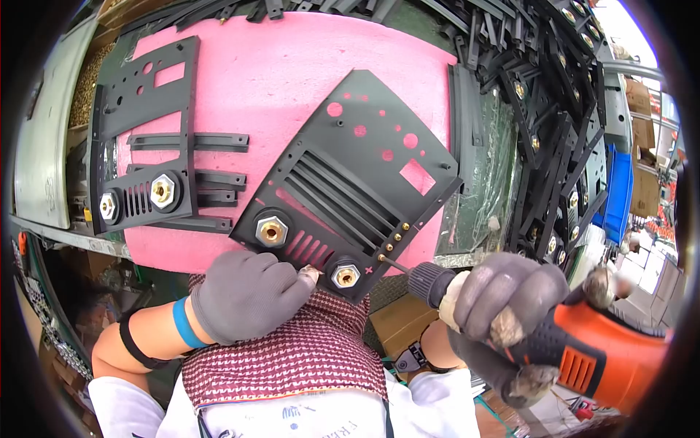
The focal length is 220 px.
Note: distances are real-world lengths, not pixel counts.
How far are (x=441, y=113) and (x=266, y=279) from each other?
0.781ft

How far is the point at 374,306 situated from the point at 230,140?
0.390 meters

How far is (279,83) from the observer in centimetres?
17.1

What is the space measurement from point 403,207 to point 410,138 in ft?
0.230

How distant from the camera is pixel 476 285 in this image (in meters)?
0.106

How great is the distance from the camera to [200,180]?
180mm

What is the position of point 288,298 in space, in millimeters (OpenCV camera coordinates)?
(-48, 62, 162)

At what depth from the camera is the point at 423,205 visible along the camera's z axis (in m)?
0.228

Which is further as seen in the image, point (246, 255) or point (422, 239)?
point (422, 239)

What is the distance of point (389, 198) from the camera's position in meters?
0.217

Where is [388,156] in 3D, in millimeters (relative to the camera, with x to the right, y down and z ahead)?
(35, -56, 197)

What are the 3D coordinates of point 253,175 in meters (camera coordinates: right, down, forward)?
(-0.089, -0.040, 0.192)

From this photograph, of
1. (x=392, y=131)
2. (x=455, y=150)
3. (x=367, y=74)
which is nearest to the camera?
(x=367, y=74)

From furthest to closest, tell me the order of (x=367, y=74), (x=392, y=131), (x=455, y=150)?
(x=455, y=150) > (x=392, y=131) > (x=367, y=74)

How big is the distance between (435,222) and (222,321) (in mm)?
246

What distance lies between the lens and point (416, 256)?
262 mm

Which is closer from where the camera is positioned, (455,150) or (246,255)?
(246,255)

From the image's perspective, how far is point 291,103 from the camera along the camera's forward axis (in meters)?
0.181

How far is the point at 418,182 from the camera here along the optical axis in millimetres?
234

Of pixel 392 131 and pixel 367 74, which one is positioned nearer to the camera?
pixel 367 74

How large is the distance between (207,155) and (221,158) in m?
0.015

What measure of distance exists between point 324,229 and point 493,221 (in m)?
0.243

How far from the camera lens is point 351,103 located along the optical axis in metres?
0.172
